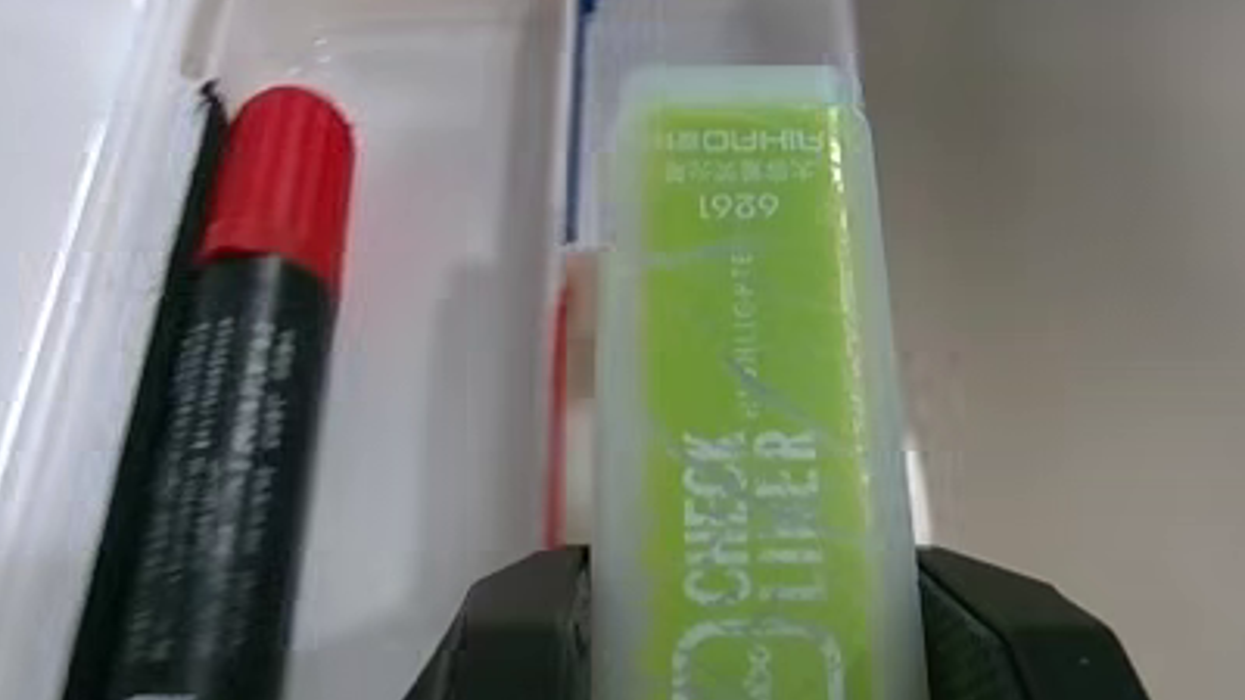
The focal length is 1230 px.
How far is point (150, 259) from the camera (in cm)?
13.9
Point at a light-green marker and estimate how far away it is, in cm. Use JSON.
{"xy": [742, 577], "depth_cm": 8.8}
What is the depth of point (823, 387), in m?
0.10
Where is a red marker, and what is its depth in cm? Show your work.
Location: (194, 661)
Edges: (126, 610), (288, 644)
Span in pixels = sqrt((288 - 126)^2 + (644 - 610)^2) = 166 px
Actual span ≈ 1.6 cm
Distance from the camera = focal length * actual span / span in pixels = 1230 * 1.6 / 166 = 11.9 cm
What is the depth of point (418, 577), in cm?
13.5
